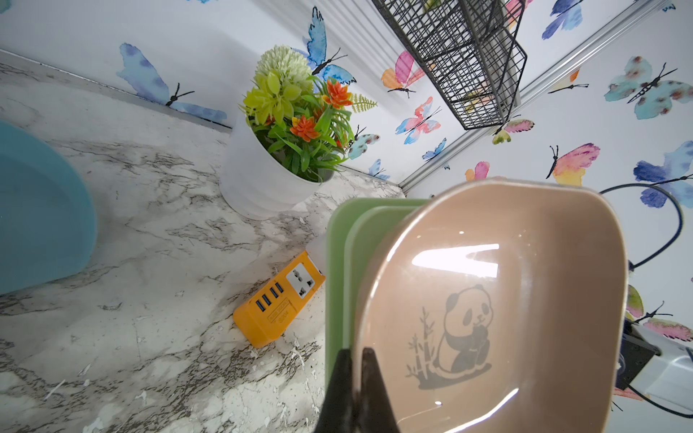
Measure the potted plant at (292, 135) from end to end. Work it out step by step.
Actual size ≈ 18.1 cm
Edges: (258, 219), (316, 77)
Size in pixels = √((316 − 258)² + (219 − 77)²) = 153 px
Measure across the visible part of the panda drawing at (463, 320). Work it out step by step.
Actual size ≈ 5.0 cm
Edges: (460, 377), (466, 288)
Size in pixels = √((466 − 460)² + (377 − 288)²) = 89 px
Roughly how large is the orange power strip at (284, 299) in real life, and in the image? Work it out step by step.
Actual size ≈ 11.8 cm
Edges: (244, 334), (318, 271)
Size in pixels = √((318 − 244)² + (334 − 271)²) = 97 px
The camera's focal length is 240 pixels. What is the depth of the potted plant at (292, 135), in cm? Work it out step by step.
Depth = focal length × actual size / size in pixels = 240 × 18.1 / 153 = 28.4 cm
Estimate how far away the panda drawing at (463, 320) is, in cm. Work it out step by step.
Depth = focal length × actual size / size in pixels = 240 × 5.0 / 89 = 13.5 cm
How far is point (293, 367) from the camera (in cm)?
28.8
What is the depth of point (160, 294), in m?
0.229
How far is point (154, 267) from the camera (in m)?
0.235
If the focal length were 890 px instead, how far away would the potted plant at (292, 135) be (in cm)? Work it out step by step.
Depth = focal length × actual size / size in pixels = 890 × 18.1 / 153 = 105.3 cm
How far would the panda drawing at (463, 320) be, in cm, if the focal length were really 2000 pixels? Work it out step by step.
Depth = focal length × actual size / size in pixels = 2000 × 5.0 / 89 = 112.4 cm
